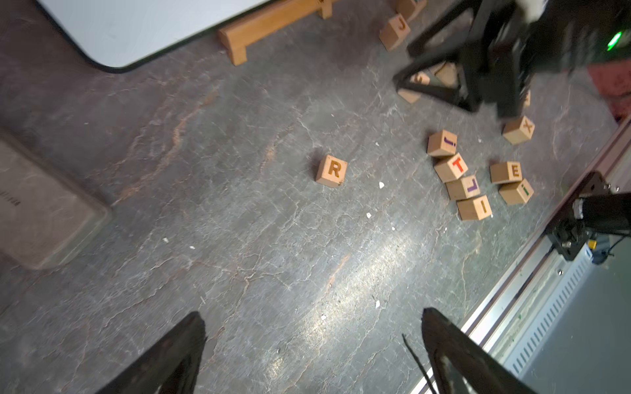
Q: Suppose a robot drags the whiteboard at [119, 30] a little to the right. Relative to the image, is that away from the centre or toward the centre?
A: Toward the centre
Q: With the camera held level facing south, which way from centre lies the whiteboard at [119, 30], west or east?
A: East
